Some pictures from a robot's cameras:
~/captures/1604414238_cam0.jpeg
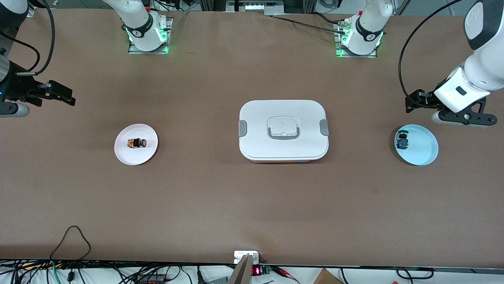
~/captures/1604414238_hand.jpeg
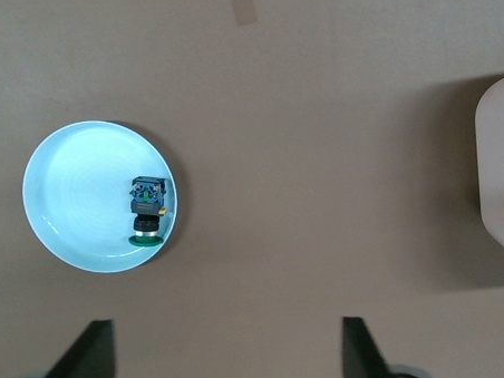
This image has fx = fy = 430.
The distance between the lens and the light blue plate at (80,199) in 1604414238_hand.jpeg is fifty-three centimetres.
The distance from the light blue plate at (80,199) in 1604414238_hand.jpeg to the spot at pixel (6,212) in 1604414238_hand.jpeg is ten centimetres.
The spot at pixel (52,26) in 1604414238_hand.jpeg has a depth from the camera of forty-nine centimetres.
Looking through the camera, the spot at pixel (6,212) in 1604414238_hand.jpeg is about fifty-four centimetres away.
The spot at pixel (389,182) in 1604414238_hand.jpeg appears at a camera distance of fifty-one centimetres.
